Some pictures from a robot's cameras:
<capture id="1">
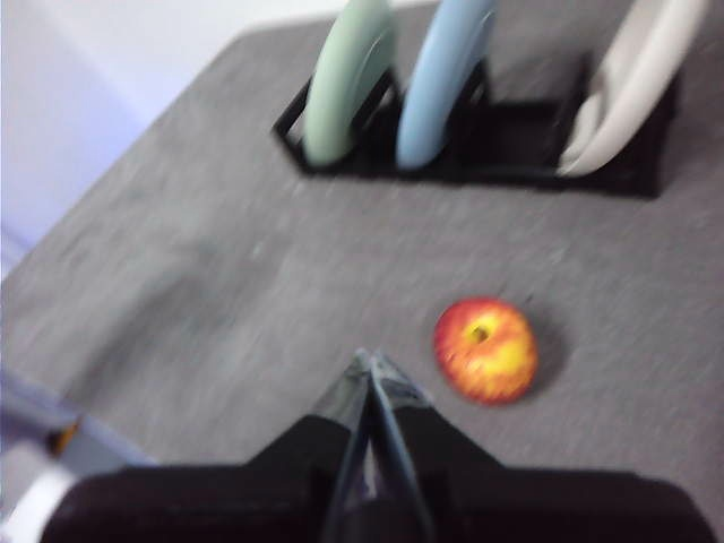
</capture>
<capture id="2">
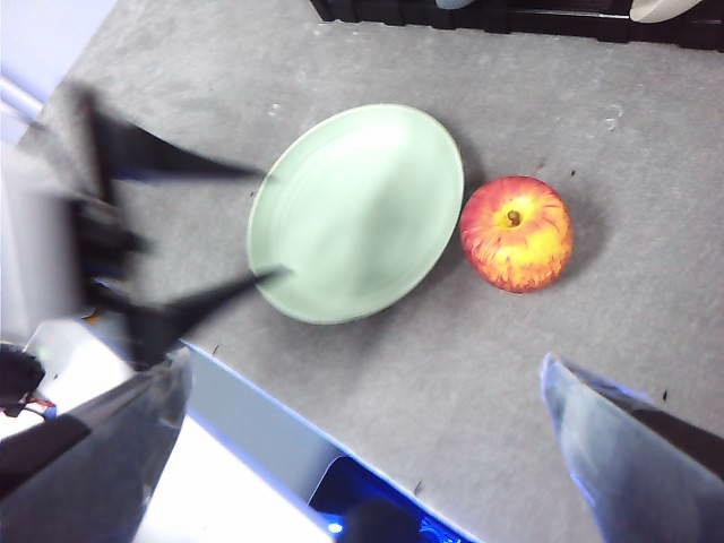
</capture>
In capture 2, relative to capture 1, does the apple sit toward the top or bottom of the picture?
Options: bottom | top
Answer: top
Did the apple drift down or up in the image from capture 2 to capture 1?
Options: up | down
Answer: down
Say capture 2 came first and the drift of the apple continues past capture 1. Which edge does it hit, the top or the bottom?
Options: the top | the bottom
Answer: the bottom
